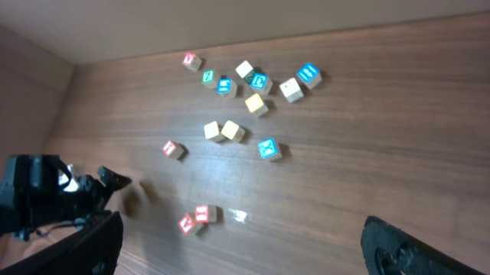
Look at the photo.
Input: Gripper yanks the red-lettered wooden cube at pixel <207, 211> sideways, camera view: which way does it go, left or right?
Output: right
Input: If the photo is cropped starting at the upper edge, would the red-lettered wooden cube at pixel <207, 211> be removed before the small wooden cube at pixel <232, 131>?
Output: no
